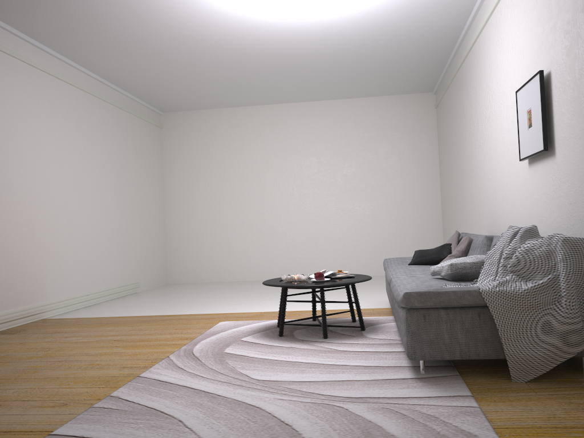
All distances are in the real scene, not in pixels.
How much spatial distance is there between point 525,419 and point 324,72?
20.3ft

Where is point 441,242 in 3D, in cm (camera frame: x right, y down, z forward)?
(228, 41, 892)

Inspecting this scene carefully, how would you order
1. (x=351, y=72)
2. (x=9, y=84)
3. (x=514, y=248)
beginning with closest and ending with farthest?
(x=514, y=248)
(x=9, y=84)
(x=351, y=72)

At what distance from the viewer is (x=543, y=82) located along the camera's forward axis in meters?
3.57

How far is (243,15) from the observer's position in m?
5.41

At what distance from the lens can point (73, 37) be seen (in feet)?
19.0

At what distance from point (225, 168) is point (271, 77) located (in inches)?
90.6

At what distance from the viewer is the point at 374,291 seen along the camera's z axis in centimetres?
690

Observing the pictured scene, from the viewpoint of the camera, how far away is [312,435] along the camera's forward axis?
2110mm

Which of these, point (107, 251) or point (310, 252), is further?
point (310, 252)

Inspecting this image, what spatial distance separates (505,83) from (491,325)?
2742 millimetres

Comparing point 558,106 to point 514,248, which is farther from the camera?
point 558,106

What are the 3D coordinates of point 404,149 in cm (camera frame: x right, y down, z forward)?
(165, -126, 901)

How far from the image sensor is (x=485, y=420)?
2.18 metres

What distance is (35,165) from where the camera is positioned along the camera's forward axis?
228 inches

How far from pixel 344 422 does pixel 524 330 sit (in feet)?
3.78

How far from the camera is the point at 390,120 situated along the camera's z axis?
9.05 meters

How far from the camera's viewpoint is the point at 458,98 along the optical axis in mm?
6919

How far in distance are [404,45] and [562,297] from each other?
4744 millimetres

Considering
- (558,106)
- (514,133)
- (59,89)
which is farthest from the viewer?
(59,89)

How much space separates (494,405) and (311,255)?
6841 millimetres

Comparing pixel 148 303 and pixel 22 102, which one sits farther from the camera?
pixel 148 303

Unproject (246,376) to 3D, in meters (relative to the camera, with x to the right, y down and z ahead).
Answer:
(-0.39, 0.94, 3.02)
